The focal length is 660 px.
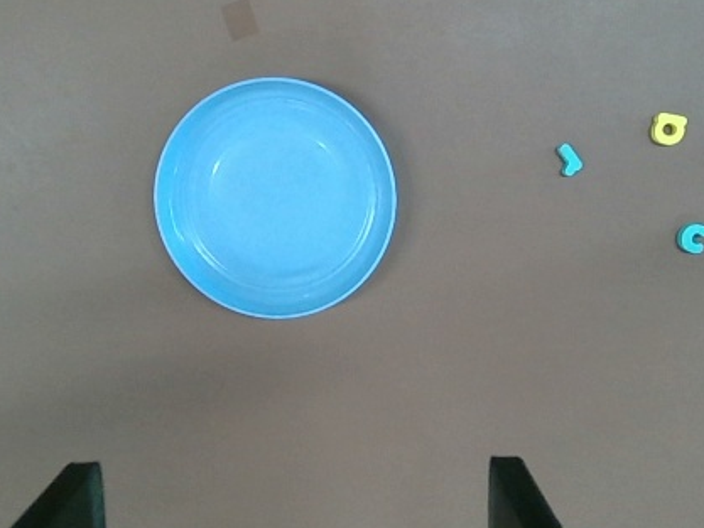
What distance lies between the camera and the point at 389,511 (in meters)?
0.617

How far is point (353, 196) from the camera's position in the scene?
0.547 meters

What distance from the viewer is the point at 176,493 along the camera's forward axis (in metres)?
0.613

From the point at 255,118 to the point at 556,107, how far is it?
0.819 ft

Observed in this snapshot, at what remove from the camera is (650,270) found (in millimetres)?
568

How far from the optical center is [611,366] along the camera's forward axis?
0.587 meters

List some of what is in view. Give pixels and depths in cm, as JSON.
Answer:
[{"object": "blue plate", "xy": [277, 198], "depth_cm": 54.9}]

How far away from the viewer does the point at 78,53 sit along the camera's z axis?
529mm

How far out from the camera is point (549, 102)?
0.538 m

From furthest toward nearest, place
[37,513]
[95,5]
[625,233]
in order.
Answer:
[625,233] > [95,5] > [37,513]

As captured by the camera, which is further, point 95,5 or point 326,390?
point 326,390

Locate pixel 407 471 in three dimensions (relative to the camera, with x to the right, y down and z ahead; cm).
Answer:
(5.1, 18.8, 60.8)

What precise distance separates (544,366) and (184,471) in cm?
33.9

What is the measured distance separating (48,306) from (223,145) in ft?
0.703

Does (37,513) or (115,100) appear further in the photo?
(115,100)

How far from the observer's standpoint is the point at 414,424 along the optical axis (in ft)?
1.962

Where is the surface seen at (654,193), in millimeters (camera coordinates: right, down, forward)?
(256, -61, 554)

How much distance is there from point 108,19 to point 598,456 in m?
0.572
